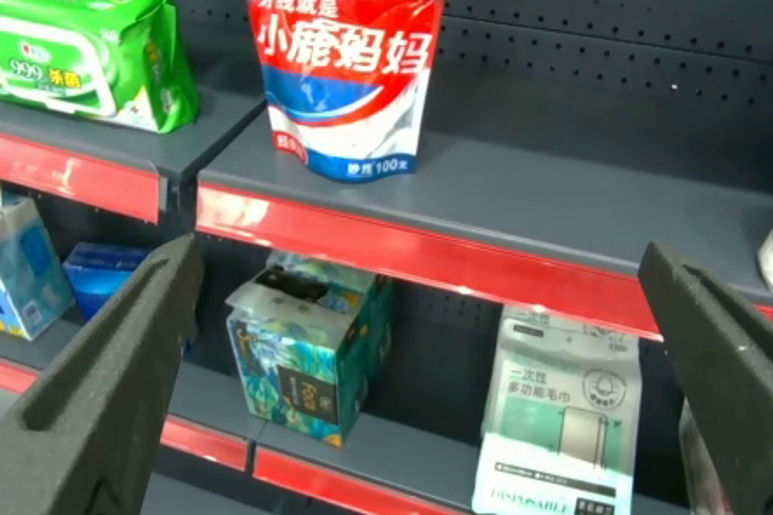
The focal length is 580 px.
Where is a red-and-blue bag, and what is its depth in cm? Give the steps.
Position in the image: (343, 66)
Opposite edges: (263, 71), (430, 71)
Apparent size = 430 - 263 = 167 px
True size ≈ 12.4 cm
Depth = focal length · true size / apparent size = 580 · 12.4 / 167 = 43.1 cm
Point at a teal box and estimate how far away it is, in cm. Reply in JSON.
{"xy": [309, 348], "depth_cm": 57.8}
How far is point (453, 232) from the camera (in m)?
0.399
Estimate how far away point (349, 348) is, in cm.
61.5
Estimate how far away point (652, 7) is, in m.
0.522
